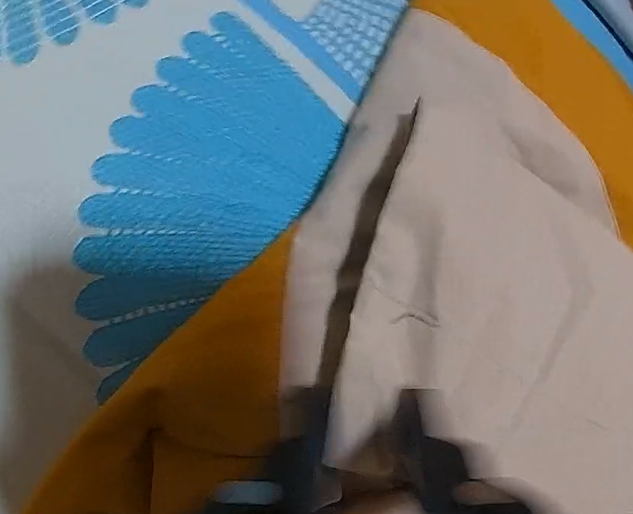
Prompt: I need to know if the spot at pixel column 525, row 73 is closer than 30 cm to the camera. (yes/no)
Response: Yes

